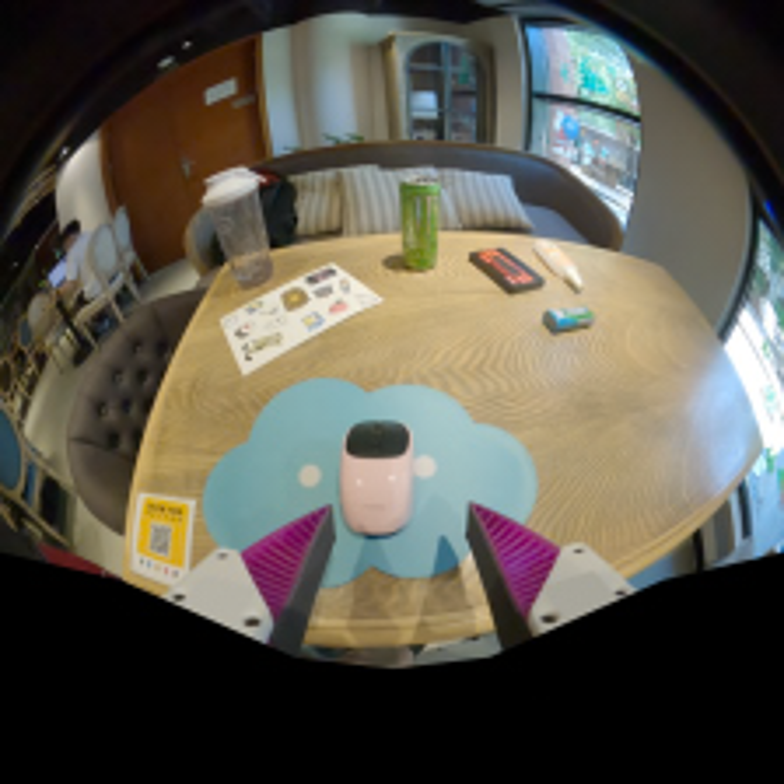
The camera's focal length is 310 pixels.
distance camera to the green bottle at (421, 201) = 36.9 cm
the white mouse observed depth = 23.6 cm
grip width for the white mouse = 5.5 cm
